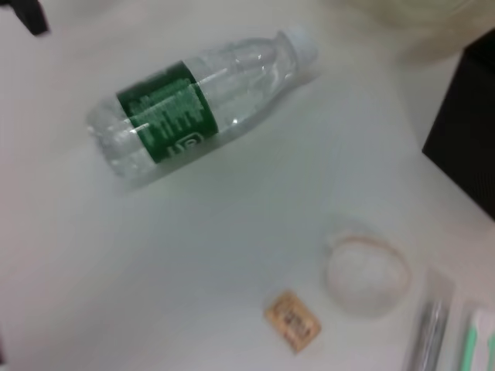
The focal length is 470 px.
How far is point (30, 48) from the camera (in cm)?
43.7
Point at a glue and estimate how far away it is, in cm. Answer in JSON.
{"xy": [427, 341], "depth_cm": 29.2}
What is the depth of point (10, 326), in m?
0.324
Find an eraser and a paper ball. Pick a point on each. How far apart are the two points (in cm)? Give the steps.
Eraser: at (292, 321), depth ≈ 30.5 cm
Paper ball: at (366, 273), depth ≈ 31.3 cm
Gap across the image ≈ 5.8 cm
Depth gap = 31.3 - 30.5 = 0.8 cm
Total distance = sqrt(gap across the image^2 + depth gap^2) = sqrt(5.8^2 + 0.8^2) = 5.9 cm
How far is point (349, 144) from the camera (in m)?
0.356
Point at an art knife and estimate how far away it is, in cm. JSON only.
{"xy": [477, 341], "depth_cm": 28.9}
